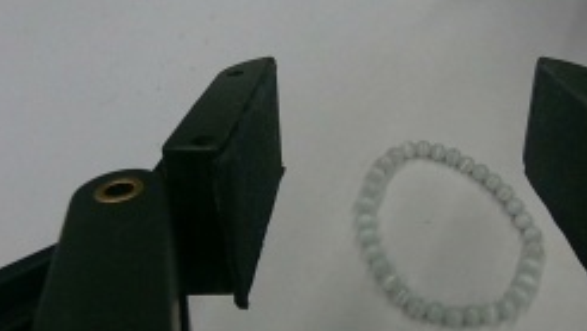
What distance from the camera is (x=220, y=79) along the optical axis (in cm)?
10.2

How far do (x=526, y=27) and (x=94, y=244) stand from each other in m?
0.211

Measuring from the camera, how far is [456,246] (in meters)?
0.173

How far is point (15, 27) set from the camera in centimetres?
23.9

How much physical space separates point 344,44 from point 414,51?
1.19 inches

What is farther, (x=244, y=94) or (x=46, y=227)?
(x=46, y=227)

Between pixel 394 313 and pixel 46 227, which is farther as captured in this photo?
pixel 46 227

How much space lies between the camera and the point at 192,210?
81 millimetres

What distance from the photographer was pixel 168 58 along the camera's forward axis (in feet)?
0.737

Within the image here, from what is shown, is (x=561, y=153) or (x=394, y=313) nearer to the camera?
(x=561, y=153)

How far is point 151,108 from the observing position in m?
0.212

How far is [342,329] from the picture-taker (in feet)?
0.538

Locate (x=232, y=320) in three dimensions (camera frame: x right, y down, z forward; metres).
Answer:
(-0.018, 0.048, 0.169)

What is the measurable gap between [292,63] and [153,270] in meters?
0.164

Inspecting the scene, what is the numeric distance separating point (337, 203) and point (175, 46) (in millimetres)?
102

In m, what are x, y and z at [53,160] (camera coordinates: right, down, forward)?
(-0.086, -0.002, 0.203)

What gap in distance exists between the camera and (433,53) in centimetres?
21.5

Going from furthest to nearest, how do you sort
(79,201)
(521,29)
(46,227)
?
(521,29), (46,227), (79,201)

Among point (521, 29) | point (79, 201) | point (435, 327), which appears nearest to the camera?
point (79, 201)

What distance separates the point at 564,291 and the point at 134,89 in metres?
0.177

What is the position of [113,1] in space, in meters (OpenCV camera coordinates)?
(-0.081, -0.075, 0.243)

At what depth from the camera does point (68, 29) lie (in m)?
0.237

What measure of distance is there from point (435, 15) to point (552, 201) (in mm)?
152
